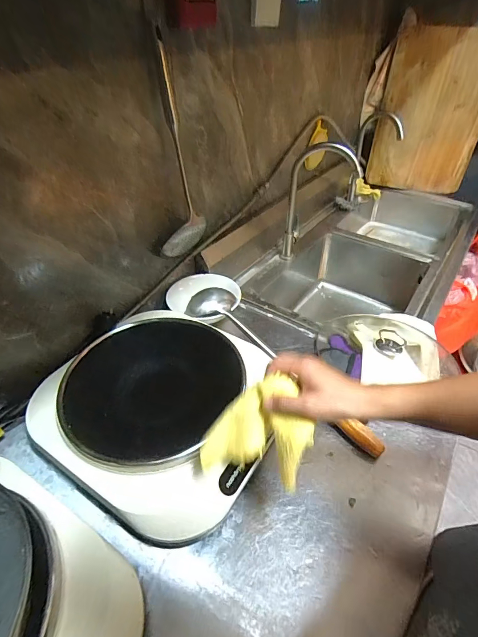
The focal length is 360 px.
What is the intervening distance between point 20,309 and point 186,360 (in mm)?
254

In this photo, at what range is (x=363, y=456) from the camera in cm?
52.0

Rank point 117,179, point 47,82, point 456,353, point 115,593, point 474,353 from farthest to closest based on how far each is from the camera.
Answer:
point 474,353
point 456,353
point 117,179
point 47,82
point 115,593

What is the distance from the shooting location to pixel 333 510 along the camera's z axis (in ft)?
1.530

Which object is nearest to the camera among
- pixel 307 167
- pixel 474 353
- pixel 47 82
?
pixel 47 82

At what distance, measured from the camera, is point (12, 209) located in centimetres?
44.6

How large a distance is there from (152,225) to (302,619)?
0.605m

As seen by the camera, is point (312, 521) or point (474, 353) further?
point (474, 353)

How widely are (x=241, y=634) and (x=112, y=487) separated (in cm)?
21.0

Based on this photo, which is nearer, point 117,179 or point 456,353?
point 117,179

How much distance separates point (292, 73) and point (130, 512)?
966mm

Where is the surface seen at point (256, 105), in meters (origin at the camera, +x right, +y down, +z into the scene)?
(0.038, -0.454, 0.762)

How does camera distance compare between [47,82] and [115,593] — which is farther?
[47,82]

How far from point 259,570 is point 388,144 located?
50.58 inches

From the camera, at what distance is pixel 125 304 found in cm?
66.0

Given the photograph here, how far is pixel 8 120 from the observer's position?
0.403 metres

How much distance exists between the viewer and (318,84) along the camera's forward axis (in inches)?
40.29

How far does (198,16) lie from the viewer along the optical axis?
52.3cm

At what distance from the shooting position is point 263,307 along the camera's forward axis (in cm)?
80.2

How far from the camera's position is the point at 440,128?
3.865 ft

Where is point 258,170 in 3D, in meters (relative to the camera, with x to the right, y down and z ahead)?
(0.046, -0.349, 0.843)

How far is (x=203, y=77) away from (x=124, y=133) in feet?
0.640

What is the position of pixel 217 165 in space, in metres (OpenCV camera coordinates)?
(-0.044, -0.308, 0.721)
